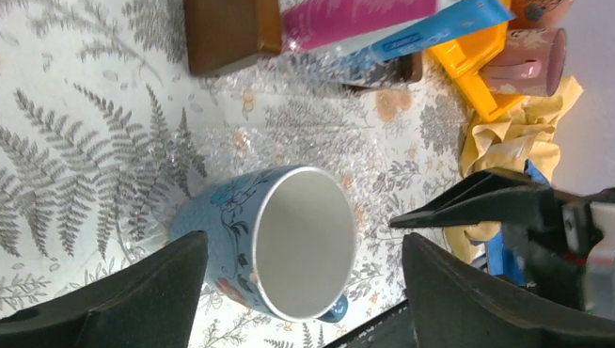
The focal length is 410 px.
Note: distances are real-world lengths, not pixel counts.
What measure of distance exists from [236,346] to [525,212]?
225 millimetres

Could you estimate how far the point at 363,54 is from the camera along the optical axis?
0.32m

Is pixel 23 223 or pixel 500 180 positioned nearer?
pixel 23 223

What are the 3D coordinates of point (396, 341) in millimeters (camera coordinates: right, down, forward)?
(103, 195, 460)

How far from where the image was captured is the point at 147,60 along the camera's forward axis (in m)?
0.26

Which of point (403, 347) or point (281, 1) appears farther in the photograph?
point (403, 347)

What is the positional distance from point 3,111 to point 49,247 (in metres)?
0.07

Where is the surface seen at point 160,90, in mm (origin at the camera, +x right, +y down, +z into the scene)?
(-97, -55, 270)

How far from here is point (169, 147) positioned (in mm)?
273

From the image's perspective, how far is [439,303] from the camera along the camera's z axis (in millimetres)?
106

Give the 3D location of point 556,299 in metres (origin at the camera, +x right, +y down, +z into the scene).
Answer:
(0.139, 0.070, 0.220)

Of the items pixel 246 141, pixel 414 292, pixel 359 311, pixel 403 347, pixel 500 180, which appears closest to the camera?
pixel 414 292

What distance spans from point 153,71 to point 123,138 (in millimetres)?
50

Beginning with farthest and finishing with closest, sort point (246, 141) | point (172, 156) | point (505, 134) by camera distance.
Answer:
point (505, 134)
point (246, 141)
point (172, 156)

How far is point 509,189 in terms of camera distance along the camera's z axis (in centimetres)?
22.1

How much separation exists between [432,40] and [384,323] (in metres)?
0.30

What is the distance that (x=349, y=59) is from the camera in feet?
1.01

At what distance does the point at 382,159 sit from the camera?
17.74 inches

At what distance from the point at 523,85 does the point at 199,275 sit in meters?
0.52

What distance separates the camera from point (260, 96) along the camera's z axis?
33.0 centimetres

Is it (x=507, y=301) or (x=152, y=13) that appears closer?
(x=507, y=301)

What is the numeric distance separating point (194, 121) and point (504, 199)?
206 mm

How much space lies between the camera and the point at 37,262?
0.22 metres
